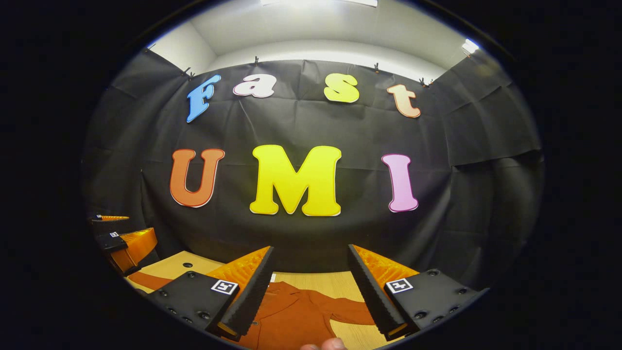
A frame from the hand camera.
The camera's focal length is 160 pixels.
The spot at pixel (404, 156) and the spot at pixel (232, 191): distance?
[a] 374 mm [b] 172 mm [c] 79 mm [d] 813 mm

[d] 813 mm

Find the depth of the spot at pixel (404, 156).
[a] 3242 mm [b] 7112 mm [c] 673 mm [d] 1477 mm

[c] 673 mm

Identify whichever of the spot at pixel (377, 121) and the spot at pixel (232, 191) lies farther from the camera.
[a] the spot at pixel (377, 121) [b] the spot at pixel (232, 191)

[a] the spot at pixel (377, 121)

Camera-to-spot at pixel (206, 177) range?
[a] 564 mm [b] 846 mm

[a] 564 mm

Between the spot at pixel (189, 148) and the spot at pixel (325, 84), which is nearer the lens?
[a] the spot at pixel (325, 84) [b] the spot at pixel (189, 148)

[b] the spot at pixel (189, 148)

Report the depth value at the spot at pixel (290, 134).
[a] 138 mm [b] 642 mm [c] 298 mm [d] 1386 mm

[b] 642 mm

